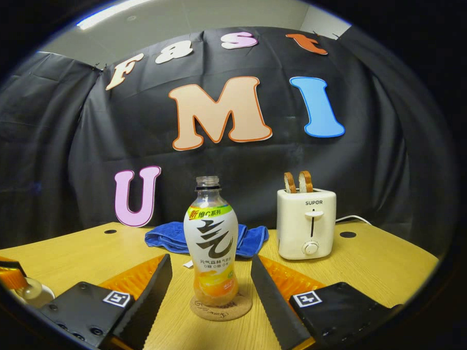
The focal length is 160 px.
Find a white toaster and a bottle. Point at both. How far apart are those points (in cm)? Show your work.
White toaster: pixel (306, 208), depth ~ 30.0 cm
Bottle: pixel (210, 225), depth ~ 17.3 cm
Gap in the image plane ~ 19.3 cm
Depth gap = 30.0 - 17.3 = 12.7 cm
Straight-line distance = sqrt(gap in the image plane**2 + depth gap**2) = sqrt(19.3**2 + 12.7**2) = 23.1 cm
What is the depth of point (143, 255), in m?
0.416
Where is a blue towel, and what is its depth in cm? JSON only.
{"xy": [165, 237], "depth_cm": 49.2}
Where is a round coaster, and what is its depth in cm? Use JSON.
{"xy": [231, 311], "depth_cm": 18.5}
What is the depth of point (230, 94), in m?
0.683
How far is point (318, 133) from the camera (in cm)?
60.7
